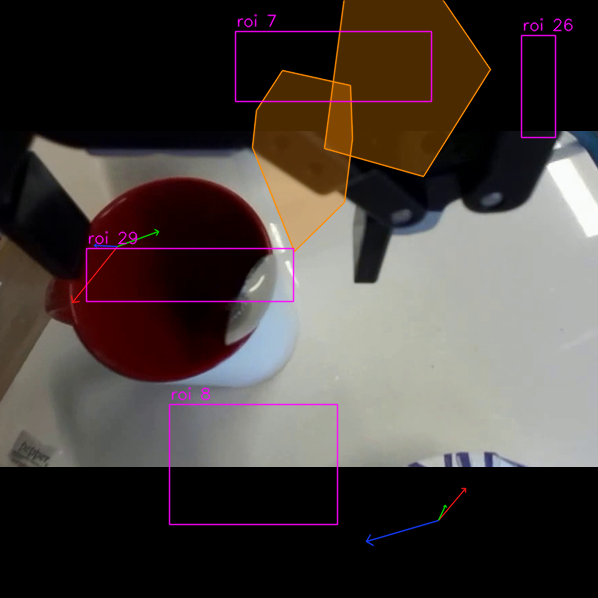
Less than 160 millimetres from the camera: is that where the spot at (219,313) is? No
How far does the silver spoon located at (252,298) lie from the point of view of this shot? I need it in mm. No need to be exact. The silver spoon located at (252,298) is at a depth of 192 millimetres.
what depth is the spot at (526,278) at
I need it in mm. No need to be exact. The depth of the spot at (526,278) is 292 millimetres.
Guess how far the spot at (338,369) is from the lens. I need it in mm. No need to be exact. The camera is separated from the spot at (338,369) by 298 millimetres.
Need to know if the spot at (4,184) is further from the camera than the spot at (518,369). No
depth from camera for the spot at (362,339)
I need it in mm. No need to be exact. The spot at (362,339) is at a depth of 300 millimetres.
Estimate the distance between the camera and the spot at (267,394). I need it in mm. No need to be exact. The estimated depth of the spot at (267,394) from the camera is 302 millimetres.
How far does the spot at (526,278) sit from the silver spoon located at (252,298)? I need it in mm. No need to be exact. The actual distance between the silver spoon located at (252,298) and the spot at (526,278) is close to 183 millimetres.
